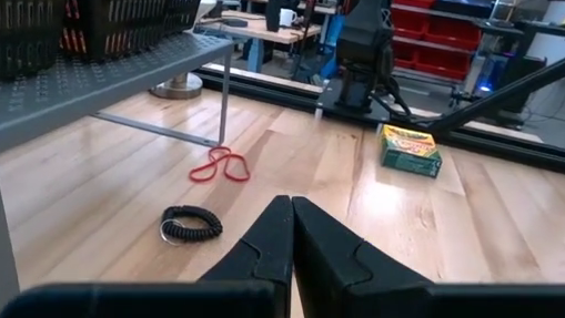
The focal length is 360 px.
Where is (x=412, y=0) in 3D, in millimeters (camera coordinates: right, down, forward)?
(1335, -1642, 3757)

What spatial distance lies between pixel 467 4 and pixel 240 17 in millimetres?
2625

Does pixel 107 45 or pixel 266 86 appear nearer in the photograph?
pixel 107 45

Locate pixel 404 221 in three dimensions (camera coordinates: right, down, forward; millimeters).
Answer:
(128, 65, 388)

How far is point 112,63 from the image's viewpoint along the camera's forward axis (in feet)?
0.859

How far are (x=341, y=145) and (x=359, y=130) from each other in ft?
0.277

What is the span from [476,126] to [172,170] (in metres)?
0.541

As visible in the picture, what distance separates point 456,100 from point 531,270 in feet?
11.678

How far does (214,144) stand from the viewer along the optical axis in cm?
47.2

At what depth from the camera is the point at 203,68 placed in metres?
0.717

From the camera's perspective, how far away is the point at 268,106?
2.100 ft

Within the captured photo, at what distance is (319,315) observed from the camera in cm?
7.5

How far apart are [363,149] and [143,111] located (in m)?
0.337

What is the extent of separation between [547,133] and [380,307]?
12.909 ft

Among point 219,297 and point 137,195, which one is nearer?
point 219,297

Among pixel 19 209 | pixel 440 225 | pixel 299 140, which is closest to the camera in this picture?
pixel 19 209

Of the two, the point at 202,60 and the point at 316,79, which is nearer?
the point at 202,60

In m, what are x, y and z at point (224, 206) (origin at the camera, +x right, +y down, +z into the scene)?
(-0.058, 0.048, 0.358)

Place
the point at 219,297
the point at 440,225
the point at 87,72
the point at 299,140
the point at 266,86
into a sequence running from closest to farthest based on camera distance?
1. the point at 219,297
2. the point at 87,72
3. the point at 440,225
4. the point at 299,140
5. the point at 266,86

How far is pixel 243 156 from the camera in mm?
456

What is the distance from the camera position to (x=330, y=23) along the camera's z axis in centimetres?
354.3

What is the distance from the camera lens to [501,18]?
3543 mm

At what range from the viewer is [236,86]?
2.205ft
